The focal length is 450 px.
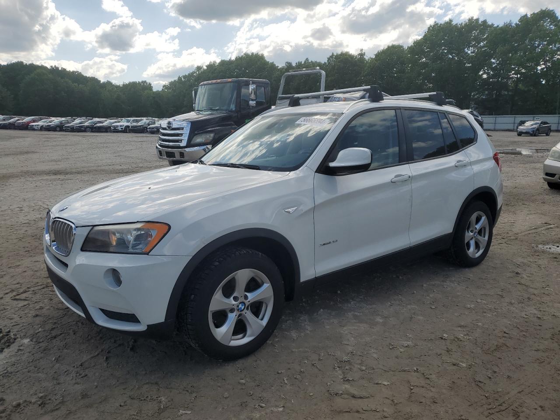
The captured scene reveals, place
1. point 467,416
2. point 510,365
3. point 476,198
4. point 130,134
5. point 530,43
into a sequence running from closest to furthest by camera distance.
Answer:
point 467,416 → point 510,365 → point 476,198 → point 130,134 → point 530,43

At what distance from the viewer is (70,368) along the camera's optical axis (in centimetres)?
299

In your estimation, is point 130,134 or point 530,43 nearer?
point 130,134

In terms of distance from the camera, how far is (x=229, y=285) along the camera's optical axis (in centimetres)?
298

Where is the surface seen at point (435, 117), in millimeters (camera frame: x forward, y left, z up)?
(4559, -1569, 936)

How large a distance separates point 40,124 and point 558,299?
61.4 metres

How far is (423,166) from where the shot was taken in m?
4.18

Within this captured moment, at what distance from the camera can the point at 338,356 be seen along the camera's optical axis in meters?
3.13

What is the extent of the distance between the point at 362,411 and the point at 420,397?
387 millimetres

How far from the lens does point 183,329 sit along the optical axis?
9.32 feet

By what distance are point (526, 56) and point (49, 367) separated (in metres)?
72.2

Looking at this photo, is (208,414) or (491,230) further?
(491,230)

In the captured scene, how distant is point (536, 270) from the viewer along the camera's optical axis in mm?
4785

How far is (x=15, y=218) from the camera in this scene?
718 cm

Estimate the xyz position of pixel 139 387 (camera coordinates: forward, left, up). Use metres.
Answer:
(2.80, 0.87, -1.10)

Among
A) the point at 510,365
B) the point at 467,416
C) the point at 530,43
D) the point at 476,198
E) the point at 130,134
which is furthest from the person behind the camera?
the point at 530,43

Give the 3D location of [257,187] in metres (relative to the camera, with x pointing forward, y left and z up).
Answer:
(3.13, 0.16, 0.15)

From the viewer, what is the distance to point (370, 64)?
244ft

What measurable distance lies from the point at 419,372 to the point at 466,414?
1.46ft

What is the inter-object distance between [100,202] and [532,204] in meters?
7.61

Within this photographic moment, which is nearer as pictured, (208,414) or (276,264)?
(208,414)

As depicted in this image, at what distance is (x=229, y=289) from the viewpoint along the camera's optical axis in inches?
118

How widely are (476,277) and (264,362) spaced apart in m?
2.65
